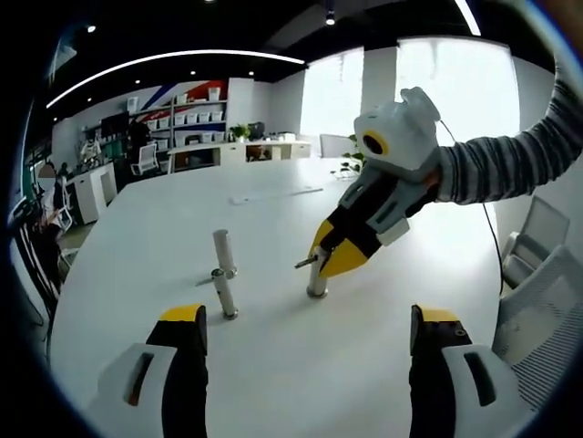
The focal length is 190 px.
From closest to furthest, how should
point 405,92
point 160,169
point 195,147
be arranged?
point 405,92 → point 195,147 → point 160,169

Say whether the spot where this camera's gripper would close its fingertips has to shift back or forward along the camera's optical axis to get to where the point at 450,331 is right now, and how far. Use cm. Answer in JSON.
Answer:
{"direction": "back", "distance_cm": 5.5}

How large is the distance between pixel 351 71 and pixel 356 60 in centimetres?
26.3

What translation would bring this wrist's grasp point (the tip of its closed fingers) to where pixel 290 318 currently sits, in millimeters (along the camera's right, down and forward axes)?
(-19, 44, 77)

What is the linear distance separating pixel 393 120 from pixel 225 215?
0.38 meters

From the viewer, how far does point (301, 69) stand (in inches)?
146.90

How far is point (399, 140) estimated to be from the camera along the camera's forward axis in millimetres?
132

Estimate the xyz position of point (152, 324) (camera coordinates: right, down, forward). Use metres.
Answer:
(-0.172, 0.115, 0.145)

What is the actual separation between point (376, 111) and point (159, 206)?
0.55 metres

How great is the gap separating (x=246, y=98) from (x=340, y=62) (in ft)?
9.41

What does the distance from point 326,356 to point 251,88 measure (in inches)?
235.87

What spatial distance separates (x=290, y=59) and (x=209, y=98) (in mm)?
2279

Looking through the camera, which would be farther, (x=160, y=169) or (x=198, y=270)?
(x=160, y=169)

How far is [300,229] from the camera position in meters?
0.37

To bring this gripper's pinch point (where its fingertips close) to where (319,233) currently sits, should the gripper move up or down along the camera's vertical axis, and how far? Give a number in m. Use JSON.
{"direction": "up", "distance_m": 0.048}

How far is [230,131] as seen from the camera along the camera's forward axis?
117.24 inches

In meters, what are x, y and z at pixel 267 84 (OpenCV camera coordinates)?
(-1.097, -4.115, 4.579)

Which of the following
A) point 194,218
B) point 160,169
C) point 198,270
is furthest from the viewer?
point 160,169

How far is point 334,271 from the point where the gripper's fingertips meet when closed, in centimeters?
7.3

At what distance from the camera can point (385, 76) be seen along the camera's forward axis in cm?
206.3

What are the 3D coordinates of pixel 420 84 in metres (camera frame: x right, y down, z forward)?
(1.598, -1.911, 1.778)

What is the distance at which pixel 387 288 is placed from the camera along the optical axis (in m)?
0.24

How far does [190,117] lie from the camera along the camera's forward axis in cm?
361.6

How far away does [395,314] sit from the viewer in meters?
0.20

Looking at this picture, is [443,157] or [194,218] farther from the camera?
[194,218]

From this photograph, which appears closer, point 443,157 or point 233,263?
point 443,157

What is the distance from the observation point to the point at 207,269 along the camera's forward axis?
246 millimetres
